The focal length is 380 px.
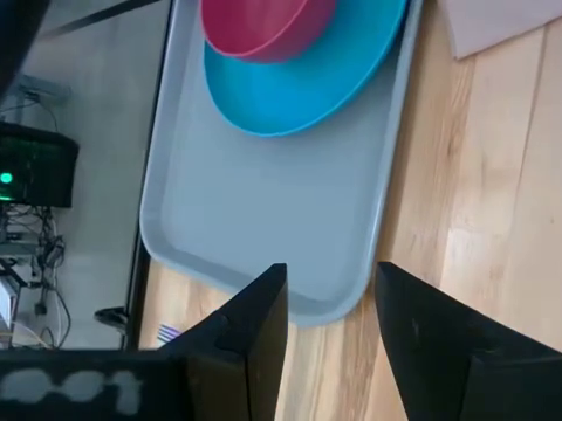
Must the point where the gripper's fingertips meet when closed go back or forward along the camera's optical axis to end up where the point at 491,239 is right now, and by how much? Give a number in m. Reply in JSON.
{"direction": "forward", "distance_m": 0.168}

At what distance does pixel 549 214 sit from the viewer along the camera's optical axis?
254 mm

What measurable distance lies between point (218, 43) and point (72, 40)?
3.169 m

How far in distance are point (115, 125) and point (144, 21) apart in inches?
25.53

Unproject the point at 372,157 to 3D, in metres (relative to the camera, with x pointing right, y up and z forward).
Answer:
(0.084, 0.048, 0.341)

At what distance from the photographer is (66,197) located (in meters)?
2.764

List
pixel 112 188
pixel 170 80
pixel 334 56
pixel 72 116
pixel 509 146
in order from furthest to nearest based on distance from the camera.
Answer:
pixel 72 116 > pixel 112 188 > pixel 170 80 > pixel 334 56 > pixel 509 146

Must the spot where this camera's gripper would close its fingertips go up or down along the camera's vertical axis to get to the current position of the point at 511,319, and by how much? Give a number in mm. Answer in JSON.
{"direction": "down", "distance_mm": 59}

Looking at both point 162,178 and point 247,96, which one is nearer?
point 247,96

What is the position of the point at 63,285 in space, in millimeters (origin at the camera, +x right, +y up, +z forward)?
(-1564, -546, 2794)

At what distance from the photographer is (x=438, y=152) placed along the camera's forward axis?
0.307 meters

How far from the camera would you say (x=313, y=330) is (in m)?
0.372

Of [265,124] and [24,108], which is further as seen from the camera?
[24,108]

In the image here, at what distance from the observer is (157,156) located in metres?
0.529

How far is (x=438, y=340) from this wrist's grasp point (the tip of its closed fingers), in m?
0.043

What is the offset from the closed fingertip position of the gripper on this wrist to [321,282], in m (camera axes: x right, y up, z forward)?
(0.023, -0.049, 0.255)

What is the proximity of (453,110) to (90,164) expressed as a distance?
8.973ft

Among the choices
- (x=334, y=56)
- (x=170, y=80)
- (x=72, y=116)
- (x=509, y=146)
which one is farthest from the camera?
(x=72, y=116)

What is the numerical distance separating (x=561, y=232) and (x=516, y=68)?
0.125 meters

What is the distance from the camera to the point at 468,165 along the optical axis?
0.954ft

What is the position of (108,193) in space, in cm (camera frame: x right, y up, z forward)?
(-108.7, 10.6, 244.6)

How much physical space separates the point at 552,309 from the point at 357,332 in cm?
15.5

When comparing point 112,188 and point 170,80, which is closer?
point 170,80

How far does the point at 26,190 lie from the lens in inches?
102.37

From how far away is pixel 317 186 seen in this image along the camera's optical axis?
37.7 cm

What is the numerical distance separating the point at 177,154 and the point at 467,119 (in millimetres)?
369

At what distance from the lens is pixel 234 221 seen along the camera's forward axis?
1.467 ft
